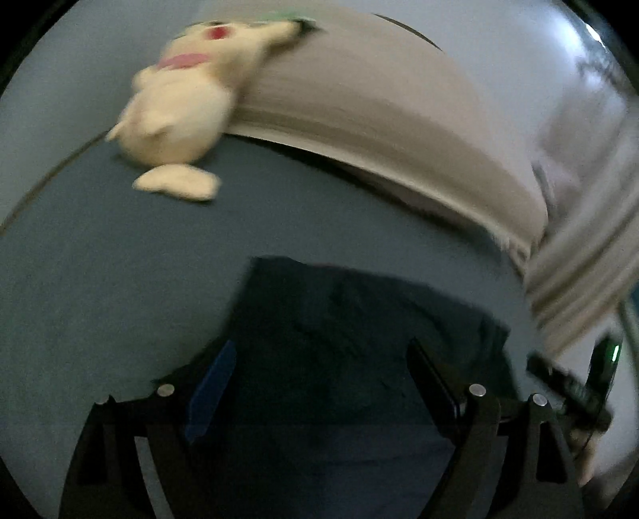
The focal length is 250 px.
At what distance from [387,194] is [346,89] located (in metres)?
0.276

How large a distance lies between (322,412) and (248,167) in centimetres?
38.4

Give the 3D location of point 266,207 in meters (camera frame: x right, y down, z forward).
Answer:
(-0.080, -0.098, 0.343)

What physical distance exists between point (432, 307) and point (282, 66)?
19.80 inches

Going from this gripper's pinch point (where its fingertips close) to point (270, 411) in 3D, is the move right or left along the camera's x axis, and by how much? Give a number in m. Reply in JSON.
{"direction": "left", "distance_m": 0.042}

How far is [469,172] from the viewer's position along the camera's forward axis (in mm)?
423

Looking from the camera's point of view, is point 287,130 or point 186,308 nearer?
point 186,308

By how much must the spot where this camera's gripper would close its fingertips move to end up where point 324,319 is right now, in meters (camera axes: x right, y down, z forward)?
(0.004, 0.016, 0.139)

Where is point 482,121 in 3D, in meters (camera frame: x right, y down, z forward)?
(0.387, -0.366, 0.401)

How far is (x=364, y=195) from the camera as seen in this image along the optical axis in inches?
19.96

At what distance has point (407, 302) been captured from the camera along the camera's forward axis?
1.159 ft

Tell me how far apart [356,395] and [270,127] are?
45.2 cm

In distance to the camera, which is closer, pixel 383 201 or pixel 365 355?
pixel 365 355

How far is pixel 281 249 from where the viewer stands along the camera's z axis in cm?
30.9

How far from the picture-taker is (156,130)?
0.198 metres

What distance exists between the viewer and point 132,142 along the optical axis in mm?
191

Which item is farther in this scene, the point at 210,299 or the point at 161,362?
the point at 210,299

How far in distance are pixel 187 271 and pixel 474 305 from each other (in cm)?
53.5

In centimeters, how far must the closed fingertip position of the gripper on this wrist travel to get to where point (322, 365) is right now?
11.8

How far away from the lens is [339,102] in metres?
0.358

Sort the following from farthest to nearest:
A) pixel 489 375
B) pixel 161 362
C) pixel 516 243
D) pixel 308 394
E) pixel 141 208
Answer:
pixel 516 243, pixel 489 375, pixel 141 208, pixel 308 394, pixel 161 362

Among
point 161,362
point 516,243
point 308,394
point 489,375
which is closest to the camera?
point 161,362

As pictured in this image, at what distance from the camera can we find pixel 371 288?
0.335 metres

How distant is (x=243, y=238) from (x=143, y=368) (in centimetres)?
19.1

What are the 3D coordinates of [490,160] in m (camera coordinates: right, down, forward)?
(0.380, -0.255, 0.405)

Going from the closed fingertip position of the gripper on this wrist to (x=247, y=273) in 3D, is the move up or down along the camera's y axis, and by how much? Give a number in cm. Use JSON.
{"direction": "up", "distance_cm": 3.6}

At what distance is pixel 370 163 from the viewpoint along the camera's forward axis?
43.9 centimetres
